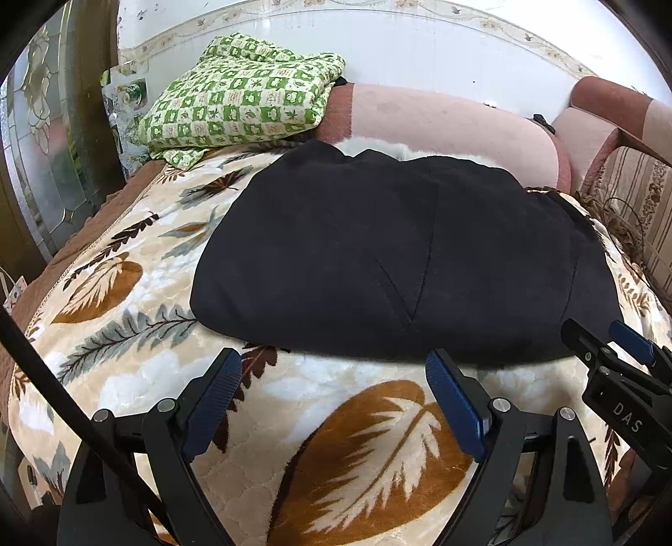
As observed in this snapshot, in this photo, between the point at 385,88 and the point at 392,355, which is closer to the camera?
the point at 392,355

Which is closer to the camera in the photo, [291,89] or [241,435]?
[241,435]

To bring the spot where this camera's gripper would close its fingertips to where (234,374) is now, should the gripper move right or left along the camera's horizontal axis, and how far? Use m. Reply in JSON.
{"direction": "left", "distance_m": 0.043}

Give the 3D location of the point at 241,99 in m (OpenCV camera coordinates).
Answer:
(-0.199, -0.387, 0.430)

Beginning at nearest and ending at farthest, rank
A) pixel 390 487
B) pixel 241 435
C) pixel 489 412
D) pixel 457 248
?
pixel 489 412 < pixel 390 487 < pixel 241 435 < pixel 457 248

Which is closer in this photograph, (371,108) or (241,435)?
(241,435)

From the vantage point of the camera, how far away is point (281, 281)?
0.180 meters

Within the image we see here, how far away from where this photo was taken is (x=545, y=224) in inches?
7.97

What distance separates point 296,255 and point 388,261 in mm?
67

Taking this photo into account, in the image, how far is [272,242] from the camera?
19.6cm

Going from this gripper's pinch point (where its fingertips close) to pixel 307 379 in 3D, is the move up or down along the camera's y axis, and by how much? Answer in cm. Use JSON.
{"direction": "down", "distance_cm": 4.1}

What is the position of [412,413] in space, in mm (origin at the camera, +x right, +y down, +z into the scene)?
(57, 98, 166)

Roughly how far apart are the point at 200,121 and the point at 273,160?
212 mm

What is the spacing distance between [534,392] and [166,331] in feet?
1.140

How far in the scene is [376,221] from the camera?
0.186 m

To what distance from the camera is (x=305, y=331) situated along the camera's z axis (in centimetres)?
17.8

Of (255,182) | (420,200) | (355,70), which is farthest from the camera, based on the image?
(355,70)

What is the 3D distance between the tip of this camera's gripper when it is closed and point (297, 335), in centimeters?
5.6

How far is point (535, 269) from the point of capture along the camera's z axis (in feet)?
0.566

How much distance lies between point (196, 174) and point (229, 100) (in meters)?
0.185

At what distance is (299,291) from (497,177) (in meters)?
0.283

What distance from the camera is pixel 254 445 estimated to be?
14.4 cm

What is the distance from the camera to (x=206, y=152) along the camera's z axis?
1.767 ft

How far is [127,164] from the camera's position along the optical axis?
2.132ft

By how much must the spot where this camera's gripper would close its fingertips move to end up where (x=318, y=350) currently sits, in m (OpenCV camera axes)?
(-0.012, 0.018, 0.058)

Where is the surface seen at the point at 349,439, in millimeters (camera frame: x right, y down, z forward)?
(10, 108, 152)

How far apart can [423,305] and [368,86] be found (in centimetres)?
67.1
